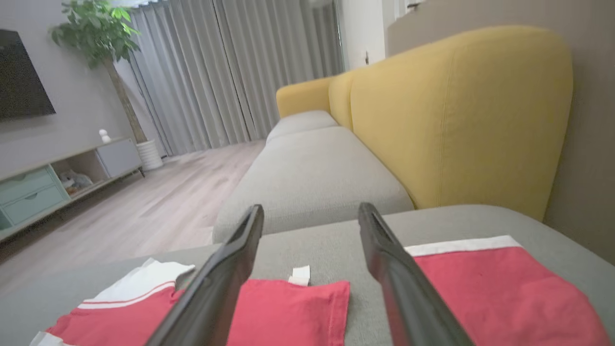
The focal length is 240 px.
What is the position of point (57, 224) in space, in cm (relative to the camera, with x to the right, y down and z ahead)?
(-205.3, 26.0, 185.2)

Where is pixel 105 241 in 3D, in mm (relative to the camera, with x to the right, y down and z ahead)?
(-1235, 303, 1411)

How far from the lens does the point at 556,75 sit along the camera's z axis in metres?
0.435

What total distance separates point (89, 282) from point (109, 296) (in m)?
0.113

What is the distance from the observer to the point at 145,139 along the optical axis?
302.5 cm

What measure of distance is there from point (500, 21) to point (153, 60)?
12.766 feet

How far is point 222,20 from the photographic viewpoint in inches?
118.09

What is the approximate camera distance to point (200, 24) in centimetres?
301.0

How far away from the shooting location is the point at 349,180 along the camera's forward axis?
26.66 inches

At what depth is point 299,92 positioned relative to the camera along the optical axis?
2.631 metres

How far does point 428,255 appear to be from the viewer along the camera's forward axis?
0.910 ft

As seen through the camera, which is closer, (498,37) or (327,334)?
(327,334)

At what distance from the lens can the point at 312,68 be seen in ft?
10.706

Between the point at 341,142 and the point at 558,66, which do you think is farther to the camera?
the point at 341,142

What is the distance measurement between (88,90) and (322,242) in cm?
333.8

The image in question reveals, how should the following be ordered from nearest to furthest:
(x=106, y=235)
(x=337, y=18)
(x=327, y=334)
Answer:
(x=327, y=334), (x=106, y=235), (x=337, y=18)

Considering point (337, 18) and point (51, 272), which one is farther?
point (337, 18)

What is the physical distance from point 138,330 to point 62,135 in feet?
9.397

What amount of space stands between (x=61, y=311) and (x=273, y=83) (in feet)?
11.284

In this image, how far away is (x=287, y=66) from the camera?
10.655ft

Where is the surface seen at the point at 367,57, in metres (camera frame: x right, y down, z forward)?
(0.503, -1.147, 2.003)

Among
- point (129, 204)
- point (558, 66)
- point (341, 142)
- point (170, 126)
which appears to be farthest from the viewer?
point (170, 126)

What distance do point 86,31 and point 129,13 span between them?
3.032 ft
